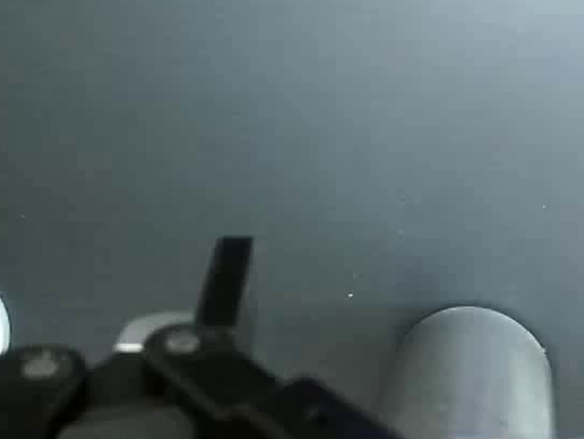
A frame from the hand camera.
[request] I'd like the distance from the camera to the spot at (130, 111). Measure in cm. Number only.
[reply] 53.5
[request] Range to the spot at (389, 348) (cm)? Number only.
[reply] 50.5
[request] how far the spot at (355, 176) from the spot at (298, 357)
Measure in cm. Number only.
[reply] 12.6
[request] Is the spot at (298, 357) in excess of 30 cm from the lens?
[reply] Yes
